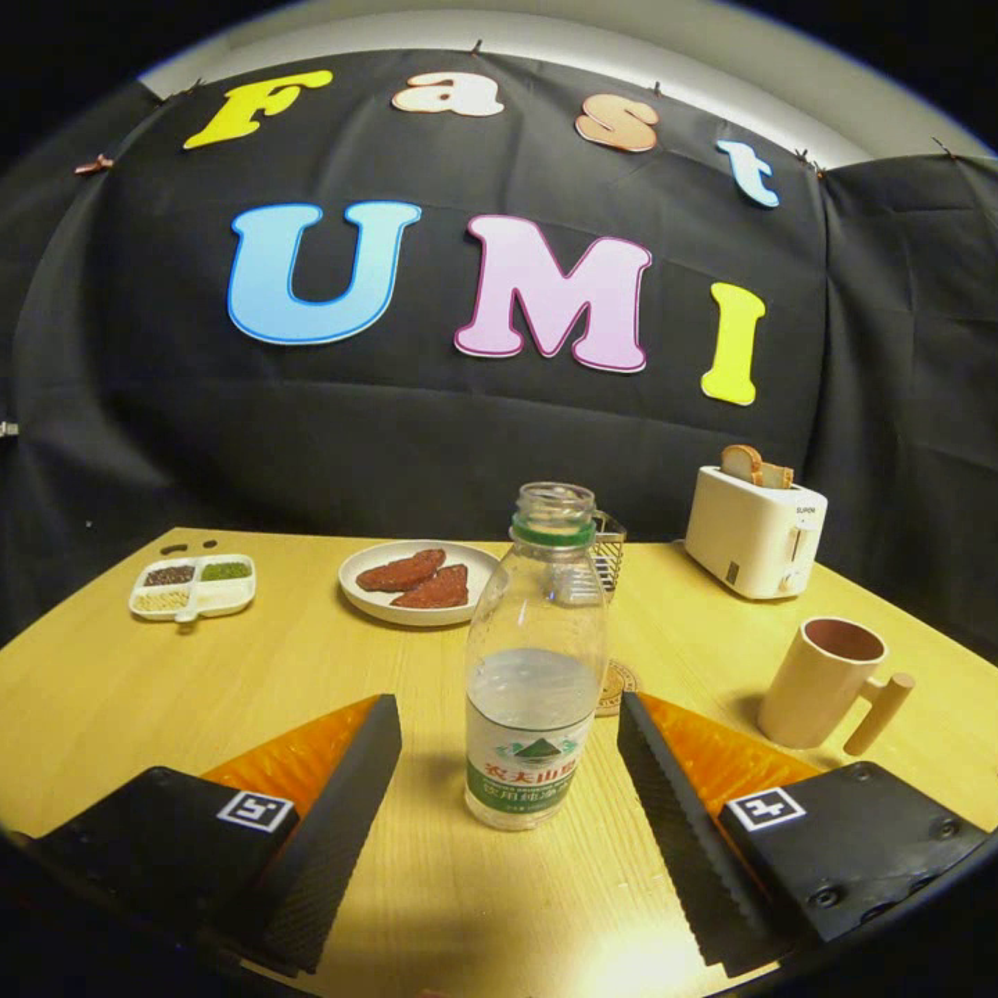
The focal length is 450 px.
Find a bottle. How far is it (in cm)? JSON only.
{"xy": [535, 649], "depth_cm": 16.9}
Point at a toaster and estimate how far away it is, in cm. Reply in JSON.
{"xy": [757, 524], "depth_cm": 57.1}
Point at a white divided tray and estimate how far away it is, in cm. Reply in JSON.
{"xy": [190, 598], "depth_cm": 41.0}
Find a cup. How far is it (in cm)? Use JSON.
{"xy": [848, 646], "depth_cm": 30.7}
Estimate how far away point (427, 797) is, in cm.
23.2
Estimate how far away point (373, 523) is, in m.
0.768
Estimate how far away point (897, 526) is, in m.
0.897
